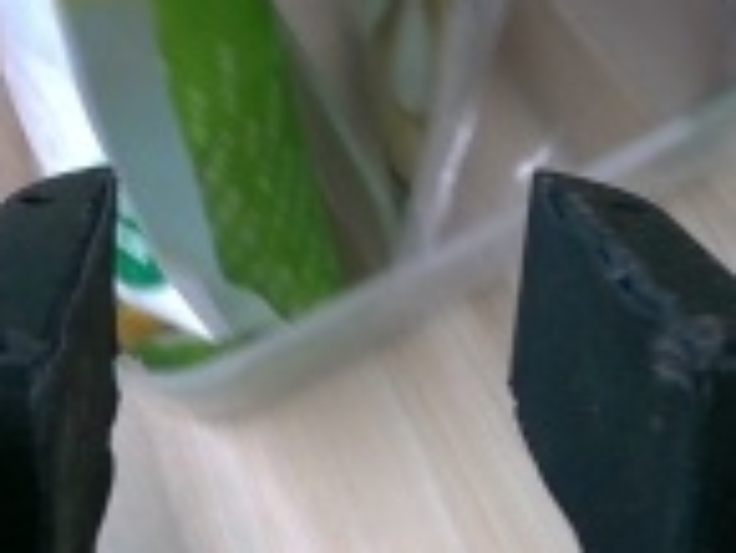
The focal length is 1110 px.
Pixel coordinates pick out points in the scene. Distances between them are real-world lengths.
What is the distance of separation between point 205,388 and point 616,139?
0.120 metres

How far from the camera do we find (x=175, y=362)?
0.209 metres

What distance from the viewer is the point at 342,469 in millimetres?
249

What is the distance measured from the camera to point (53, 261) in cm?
8.4

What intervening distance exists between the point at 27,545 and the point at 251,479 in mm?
178

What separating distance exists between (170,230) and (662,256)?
0.327ft

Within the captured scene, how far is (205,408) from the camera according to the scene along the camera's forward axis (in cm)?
24.2

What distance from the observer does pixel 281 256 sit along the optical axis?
0.206m

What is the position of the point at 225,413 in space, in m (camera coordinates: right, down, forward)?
(-0.033, 0.031, 0.255)

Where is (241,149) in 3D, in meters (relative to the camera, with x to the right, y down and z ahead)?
(-0.023, -0.022, 0.191)

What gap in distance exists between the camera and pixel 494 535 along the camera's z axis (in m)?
0.241

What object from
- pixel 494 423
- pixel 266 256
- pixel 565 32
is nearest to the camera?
pixel 266 256

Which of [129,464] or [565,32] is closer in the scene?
[129,464]

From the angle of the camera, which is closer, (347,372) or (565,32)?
(347,372)

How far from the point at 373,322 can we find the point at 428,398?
3.1cm

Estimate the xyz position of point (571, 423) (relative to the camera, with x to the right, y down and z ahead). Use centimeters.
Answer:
(1.6, 1.2, 9.5)

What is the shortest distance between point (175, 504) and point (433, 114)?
0.357 ft

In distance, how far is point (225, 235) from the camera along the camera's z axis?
18.8 cm

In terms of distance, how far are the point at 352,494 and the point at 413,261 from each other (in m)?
0.062

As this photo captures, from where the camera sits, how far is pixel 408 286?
21.7 centimetres

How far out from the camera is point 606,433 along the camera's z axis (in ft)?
0.291

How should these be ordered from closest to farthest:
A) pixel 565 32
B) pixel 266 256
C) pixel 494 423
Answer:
pixel 266 256 → pixel 494 423 → pixel 565 32
